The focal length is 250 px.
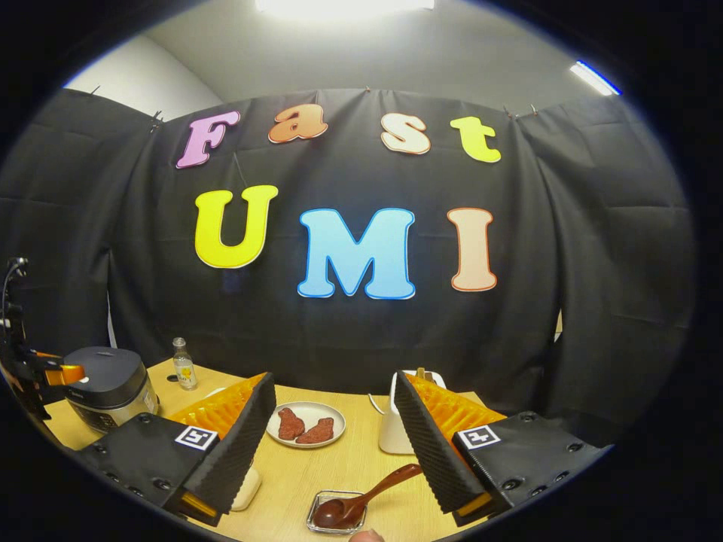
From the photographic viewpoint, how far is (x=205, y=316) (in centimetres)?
75.7

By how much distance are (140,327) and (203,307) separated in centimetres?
43.5

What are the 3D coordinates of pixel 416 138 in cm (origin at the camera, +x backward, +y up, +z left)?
(-82.6, 60.8, -23.7)

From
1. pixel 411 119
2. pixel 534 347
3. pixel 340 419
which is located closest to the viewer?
pixel 340 419

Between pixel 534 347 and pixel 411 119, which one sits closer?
pixel 534 347

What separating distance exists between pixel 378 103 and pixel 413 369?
4.092 feet

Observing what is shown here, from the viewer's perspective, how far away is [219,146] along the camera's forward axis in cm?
78.7

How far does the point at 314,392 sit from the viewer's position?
68.7cm

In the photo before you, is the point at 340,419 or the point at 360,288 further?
the point at 360,288

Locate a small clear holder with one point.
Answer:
(332, 494)

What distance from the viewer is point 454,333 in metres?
0.771

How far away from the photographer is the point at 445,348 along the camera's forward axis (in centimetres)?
76.9

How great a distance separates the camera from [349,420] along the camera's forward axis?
1.765 ft

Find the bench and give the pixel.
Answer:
(295,482)

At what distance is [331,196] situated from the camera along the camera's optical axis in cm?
79.6

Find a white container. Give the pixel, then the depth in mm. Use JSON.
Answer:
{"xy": [392, 421], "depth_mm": 384}

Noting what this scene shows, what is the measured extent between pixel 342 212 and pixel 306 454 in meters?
0.803

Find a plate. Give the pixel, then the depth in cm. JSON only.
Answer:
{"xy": [306, 423], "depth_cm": 49.5}

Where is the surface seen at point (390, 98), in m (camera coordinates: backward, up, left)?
(-0.844, 0.911, -0.166)

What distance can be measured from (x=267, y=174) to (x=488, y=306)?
3.188ft

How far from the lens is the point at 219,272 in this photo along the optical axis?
0.763 m
